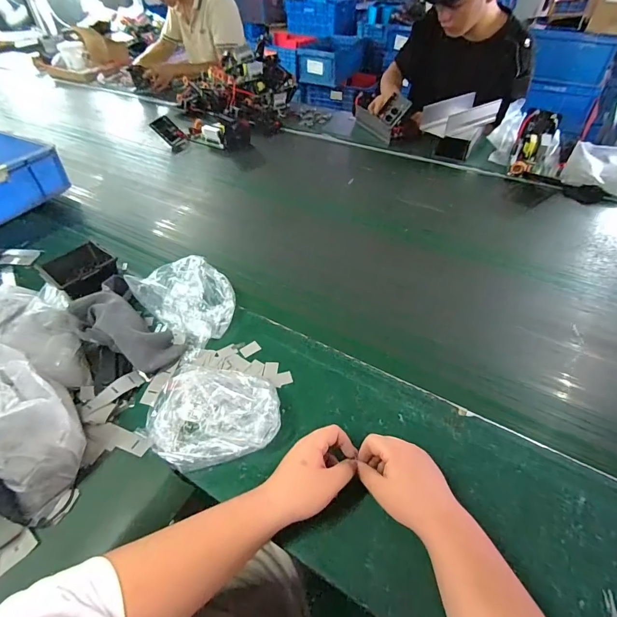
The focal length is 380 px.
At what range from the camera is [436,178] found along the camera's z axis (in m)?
1.24

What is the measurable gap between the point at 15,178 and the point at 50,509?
0.84 m

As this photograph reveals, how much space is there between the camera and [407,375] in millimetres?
1337

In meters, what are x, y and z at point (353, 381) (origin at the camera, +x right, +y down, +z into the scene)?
(0.071, 0.116, 0.598)

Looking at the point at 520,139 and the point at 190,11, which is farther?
the point at 190,11

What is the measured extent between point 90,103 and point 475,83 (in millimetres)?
1990

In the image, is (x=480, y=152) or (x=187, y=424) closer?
(x=187, y=424)

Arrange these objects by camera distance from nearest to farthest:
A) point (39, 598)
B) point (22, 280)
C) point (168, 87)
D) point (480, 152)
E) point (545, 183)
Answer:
point (39, 598) → point (22, 280) → point (545, 183) → point (480, 152) → point (168, 87)

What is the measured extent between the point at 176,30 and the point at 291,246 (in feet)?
4.83

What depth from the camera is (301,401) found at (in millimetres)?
578

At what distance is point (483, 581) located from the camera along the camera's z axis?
0.35 metres

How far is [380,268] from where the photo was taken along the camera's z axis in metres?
1.38

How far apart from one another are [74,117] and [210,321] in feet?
7.05

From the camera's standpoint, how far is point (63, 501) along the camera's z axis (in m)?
0.48

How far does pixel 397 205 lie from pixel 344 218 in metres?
0.19

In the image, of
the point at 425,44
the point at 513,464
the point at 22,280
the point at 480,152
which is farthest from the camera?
the point at 425,44

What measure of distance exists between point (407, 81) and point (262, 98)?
1.866 ft

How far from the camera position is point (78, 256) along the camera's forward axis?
79.6 cm

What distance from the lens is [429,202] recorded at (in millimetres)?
1272

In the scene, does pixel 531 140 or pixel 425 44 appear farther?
pixel 425 44

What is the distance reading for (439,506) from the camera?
40.1 centimetres

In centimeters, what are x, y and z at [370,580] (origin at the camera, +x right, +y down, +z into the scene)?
(6.9, 30.5, 42.2)

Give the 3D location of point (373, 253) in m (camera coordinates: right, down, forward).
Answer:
(0.241, -0.204, 1.387)
